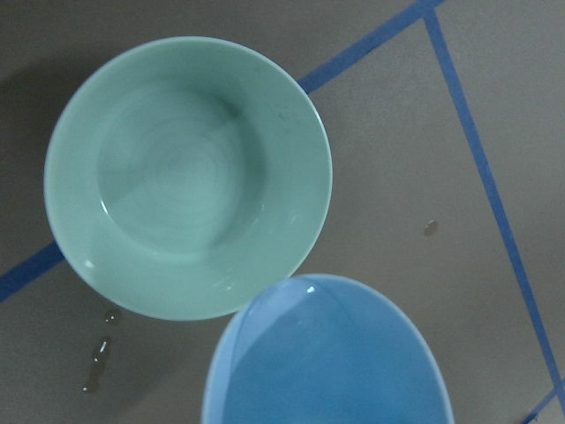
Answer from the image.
**From where this photo was taken, how far away is the surface at (140, 188)? Roughly is fine. Don't use digits.**
twenty centimetres

**How far away does the surface at (462, 226) sit from the point where this was shot? Roughly is fine. Don't use digits.**
thirty centimetres

**What is the distance between the camera and the surface at (452, 232)? Roughly is fine. Don't use digits.**
thirty centimetres

**Can you tell how far the surface at (218, 84) is from the camera? Roughly is fine. Don't use digits.**
nineteen centimetres

